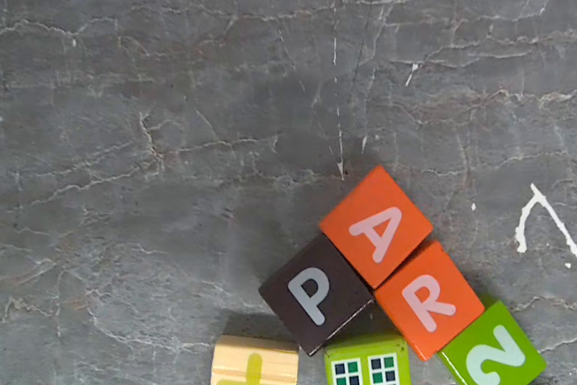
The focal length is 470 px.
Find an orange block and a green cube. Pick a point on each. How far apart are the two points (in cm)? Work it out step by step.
Orange block: at (429, 301), depth ≈ 16.6 cm
Green cube: at (494, 361), depth ≈ 16.7 cm
Difference across the image ≈ 3.1 cm
Depth difference = 16.7 - 16.6 = 0.1 cm
Straight-line distance = √(difference across the image² + depth difference²) = √(3.1² + 0.1²) = 3.1 cm
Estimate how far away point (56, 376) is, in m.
0.171
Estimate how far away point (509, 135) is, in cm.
18.3
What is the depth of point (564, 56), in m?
0.184
